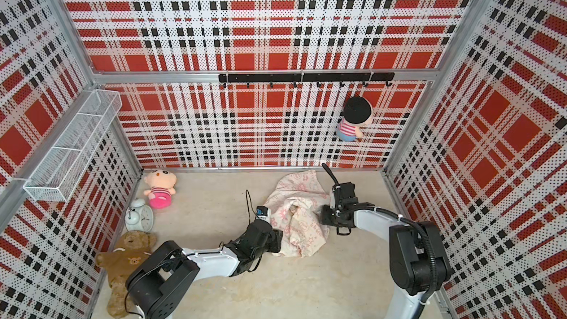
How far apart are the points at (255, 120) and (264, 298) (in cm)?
68.7
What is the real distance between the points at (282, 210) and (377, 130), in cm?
57.4
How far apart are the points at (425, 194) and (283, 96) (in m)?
0.667
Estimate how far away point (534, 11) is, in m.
0.624
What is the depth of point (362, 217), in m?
0.700
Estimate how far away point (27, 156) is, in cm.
66.9
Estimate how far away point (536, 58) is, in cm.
62.0
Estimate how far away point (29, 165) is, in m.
0.654
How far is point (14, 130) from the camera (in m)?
0.636
